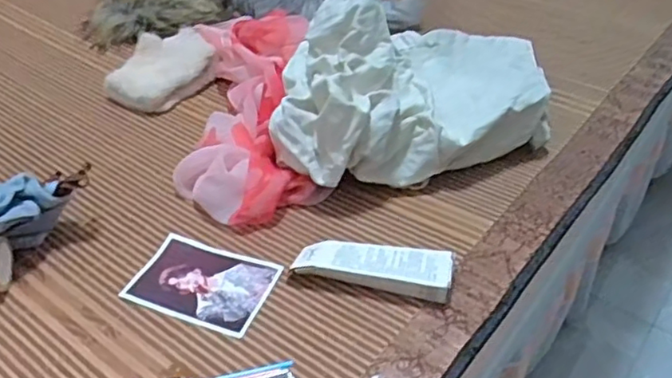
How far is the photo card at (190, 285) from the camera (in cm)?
48.6
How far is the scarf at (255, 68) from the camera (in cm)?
65.5
